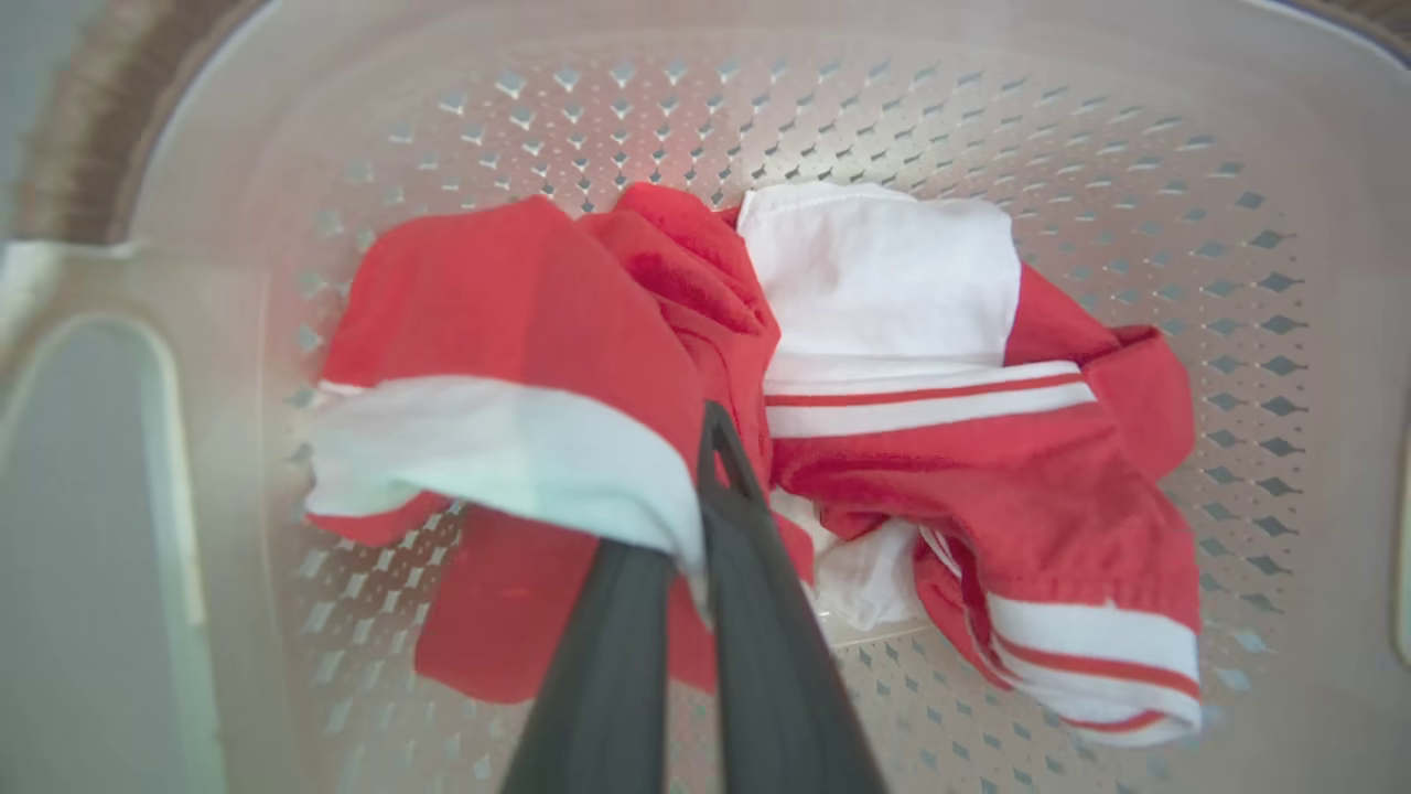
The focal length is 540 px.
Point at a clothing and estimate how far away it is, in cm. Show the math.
Location: (982, 417)
Edge pixels: (744, 205), (1199, 620)
Apparent size = sqrt((1199 - 744)^2 + (620 - 205)^2) = 616 px
True size ≈ 16.9 cm
Depth = focal length * true size / apparent size = 540 * 16.9 / 616 = 14.8 cm
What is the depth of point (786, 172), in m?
0.183
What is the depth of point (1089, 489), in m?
0.129
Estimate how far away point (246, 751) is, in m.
0.102
